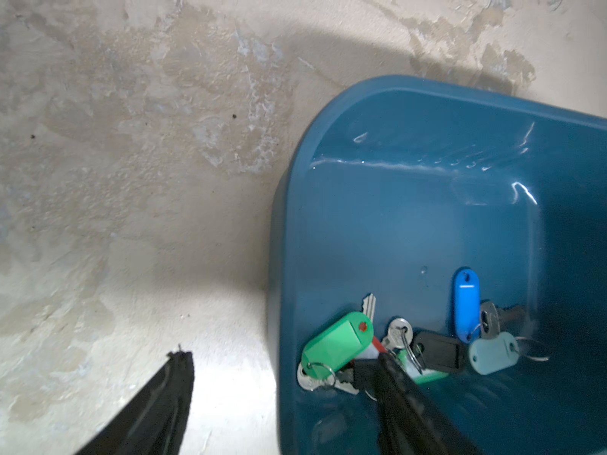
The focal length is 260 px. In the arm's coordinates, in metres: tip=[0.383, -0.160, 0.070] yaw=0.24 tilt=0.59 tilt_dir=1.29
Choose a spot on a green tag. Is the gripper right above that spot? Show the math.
Green tag: pixel (337, 342)
Where the gripper would land: (284, 365)
Offset right in the image ~ 0.047 m
Offset up in the image ~ -0.016 m (measured in the arm's xy plane; from this camera angle, the point appears above the landing spot)
Image right, in the arm's axes = (cos(yaw), sin(yaw)) = (cos(0.24), sin(0.24)) = (0.971, 0.238)
Image up, in the arm's axes = (-sin(yaw), cos(yaw)) = (-0.238, 0.971)
Move = offset right * image right + offset up * image up = 0.047 * (0.971, 0.238) + (-0.016) * (-0.238, 0.971) = (0.049, -0.004) m
New position = tip + move = (0.383, -0.160) + (0.049, -0.004) = (0.432, -0.164) m
Length of the move = sqrt(0.049**2 + (-0.004)**2) = 0.049 m
Lined up (within 0.02 m)? 0.049 >= 0.02, so no
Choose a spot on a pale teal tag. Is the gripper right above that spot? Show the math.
Pale teal tag: pixel (492, 352)
Where the gripper would land: (284, 365)
Offset right in the image ~ 0.170 m
Offset up in the image ~ -0.037 m (measured in the arm's xy plane; from this camera angle, the point appears above the landing spot)
Image right, in the arm's axes = (cos(yaw), sin(yaw)) = (cos(0.24), sin(0.24)) = (0.971, 0.238)
Image up, in the arm's axes = (-sin(yaw), cos(yaw)) = (-0.238, 0.971)
Move = offset right * image right + offset up * image up = 0.170 * (0.971, 0.238) + (-0.037) * (-0.238, 0.971) = (0.174, 0.005) m
New position = tip + move = (0.383, -0.160) + (0.174, 0.005) = (0.557, -0.155) m
Length of the move = sqrt(0.174**2 + 0.005**2) = 0.174 m
Lined up (within 0.02 m)? 0.174 >= 0.02, so no
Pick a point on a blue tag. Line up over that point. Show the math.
Blue tag: pixel (466, 303)
Where the gripper would land: (284, 365)
Offset right in the image ~ 0.147 m
Offset up in the image ~ -0.003 m
Image right, in the arm's axes = (cos(yaw), sin(yaw)) = (cos(0.24), sin(0.24)) = (0.971, 0.238)
Image up, in the arm's axes = (-sin(yaw), cos(yaw)) = (-0.238, 0.971)
Move = offset right * image right + offset up * image up = 0.147 * (0.971, 0.238) + (-0.003) * (-0.238, 0.971) = (0.143, 0.032) m
New position = tip + move = (0.383, -0.160) + (0.143, 0.032) = (0.526, -0.128) m
Length of the move = sqrt(0.143**2 + 0.032**2) = 0.147 m
Lined up to begin with (within 0.02 m)? 0.147 >= 0.02, so no
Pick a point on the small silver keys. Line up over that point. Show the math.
Small silver keys: pixel (398, 335)
Where the gripper would land: (284, 365)
Offset right in the image ~ 0.091 m
Offset up in the image ~ -0.018 m (measured in the arm's xy plane; from this camera angle, the point appears above the landing spot)
Image right, in the arm's axes = (cos(yaw), sin(yaw)) = (cos(0.24), sin(0.24)) = (0.971, 0.238)
Image up, in the arm's axes = (-sin(yaw), cos(yaw)) = (-0.238, 0.971)
Move = offset right * image right + offset up * image up = 0.091 * (0.971, 0.238) + (-0.018) * (-0.238, 0.971) = (0.093, 0.004) m
New position = tip + move = (0.383, -0.160) + (0.093, 0.004) = (0.476, -0.156) m
Length of the move = sqrt(0.093**2 + 0.004**2) = 0.093 m
Lined up to begin with (within 0.02 m)? 0.093 >= 0.02, so no
